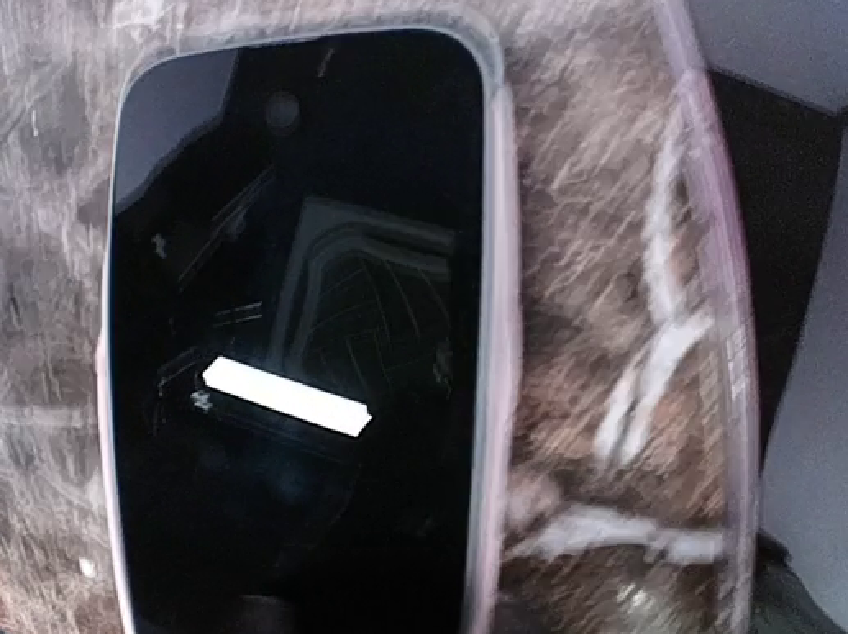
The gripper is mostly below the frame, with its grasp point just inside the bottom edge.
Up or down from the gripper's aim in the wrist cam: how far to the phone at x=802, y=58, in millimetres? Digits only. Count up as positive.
102
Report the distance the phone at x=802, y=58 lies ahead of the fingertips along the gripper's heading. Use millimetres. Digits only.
33
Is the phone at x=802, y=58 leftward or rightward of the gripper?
right
